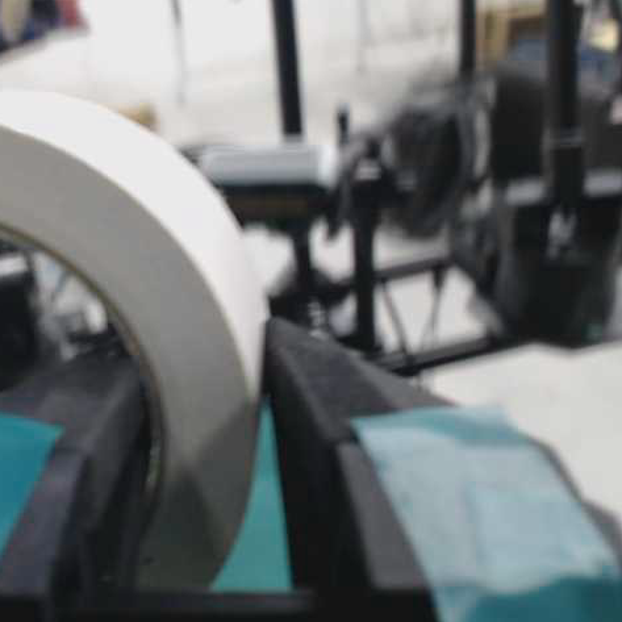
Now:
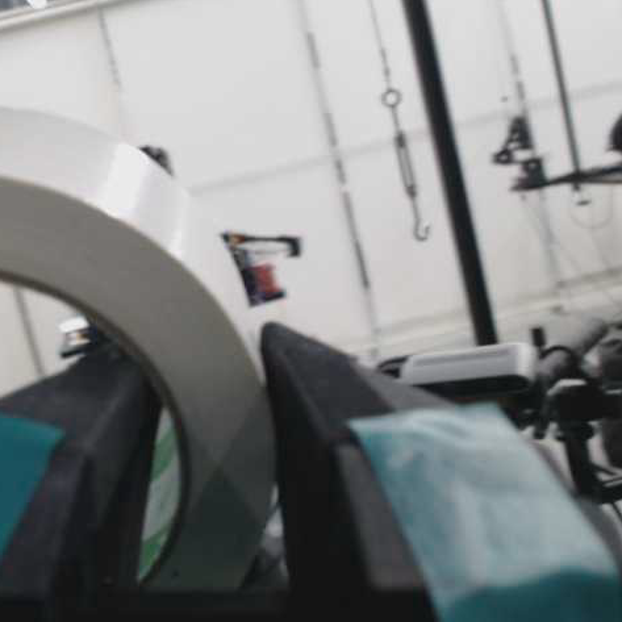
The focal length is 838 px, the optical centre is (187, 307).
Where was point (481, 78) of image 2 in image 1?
out of view
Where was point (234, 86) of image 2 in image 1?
out of view
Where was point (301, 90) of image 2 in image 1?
out of view
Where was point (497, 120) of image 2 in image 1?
out of view
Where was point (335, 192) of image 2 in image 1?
out of view
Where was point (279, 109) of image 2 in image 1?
out of view
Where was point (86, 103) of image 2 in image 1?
out of view
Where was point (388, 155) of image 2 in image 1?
out of view
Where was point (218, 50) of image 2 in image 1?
out of view
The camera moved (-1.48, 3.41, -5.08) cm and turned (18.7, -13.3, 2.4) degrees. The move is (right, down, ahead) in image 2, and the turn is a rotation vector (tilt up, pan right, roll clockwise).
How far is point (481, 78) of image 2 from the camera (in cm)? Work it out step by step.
Match in image 1: out of view, so can't triangulate
Estimated depth ≈ 192.7 cm
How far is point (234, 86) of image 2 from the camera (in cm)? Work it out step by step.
Match in image 1: out of view, so can't triangulate
Estimated depth ≈ 194.6 cm
